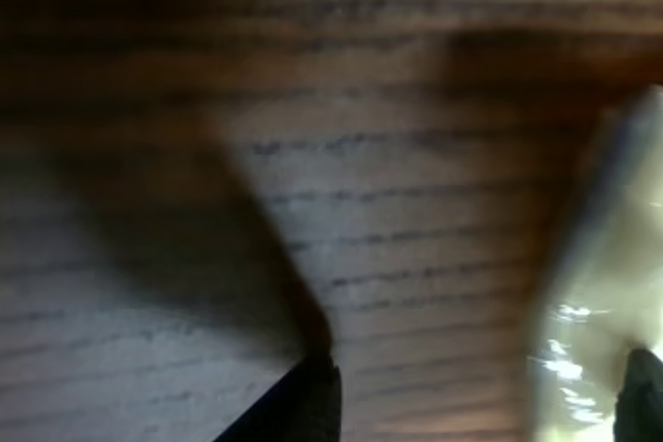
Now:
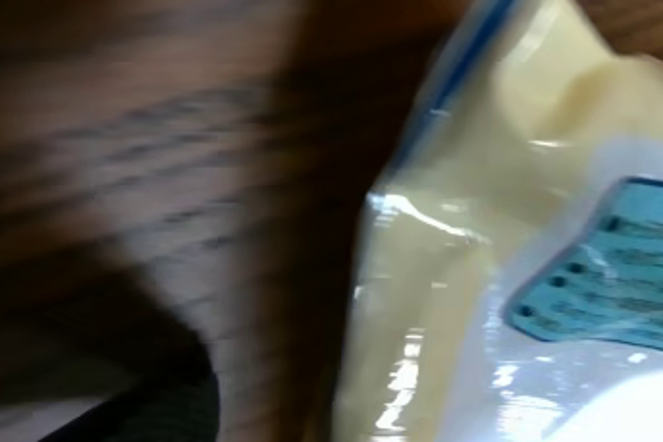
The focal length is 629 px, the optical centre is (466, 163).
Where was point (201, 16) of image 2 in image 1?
out of view
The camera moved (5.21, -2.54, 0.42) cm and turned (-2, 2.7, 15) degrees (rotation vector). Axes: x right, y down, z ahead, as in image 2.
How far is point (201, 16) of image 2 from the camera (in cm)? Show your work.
Match in image 1: out of view, so can't triangulate
Estimated depth ≈ 7.2 cm
